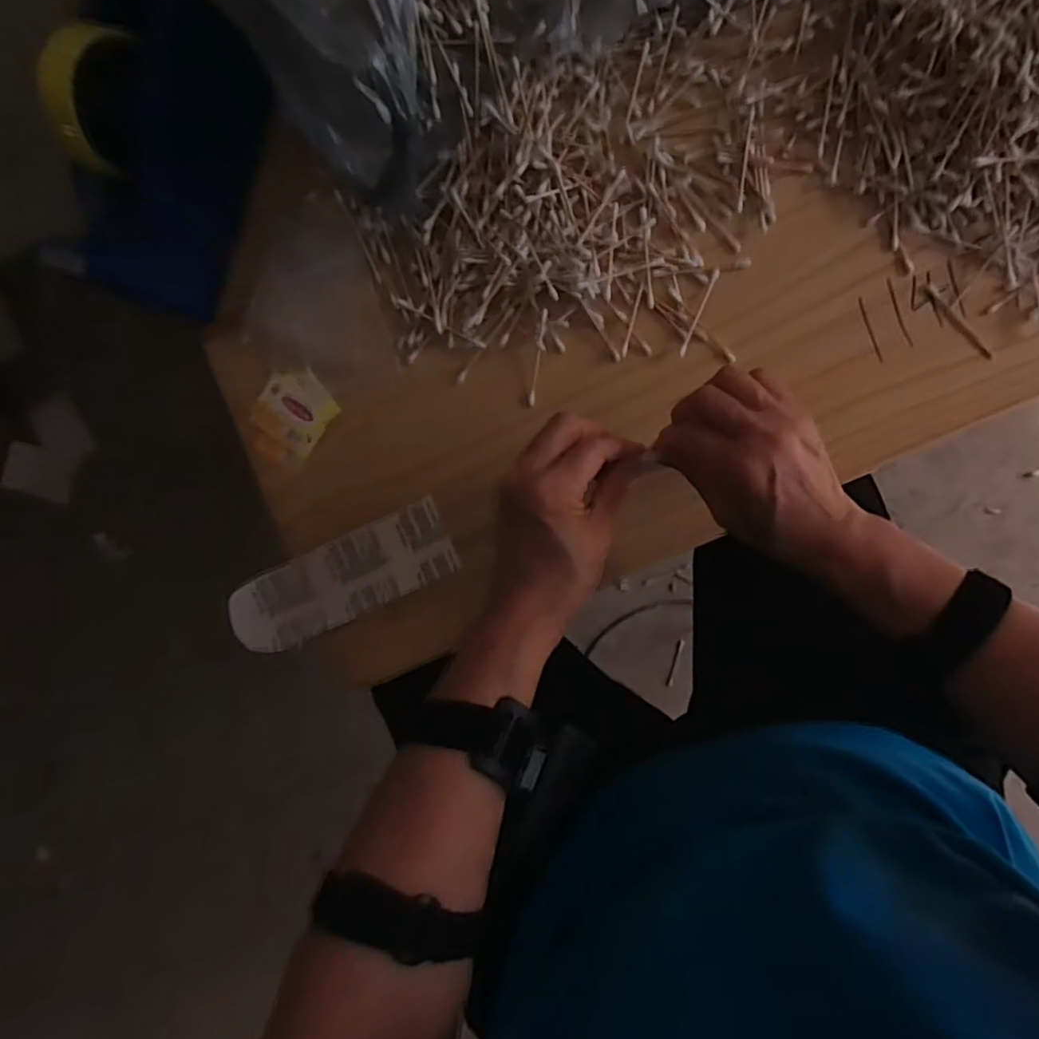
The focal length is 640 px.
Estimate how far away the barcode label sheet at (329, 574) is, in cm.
48.3
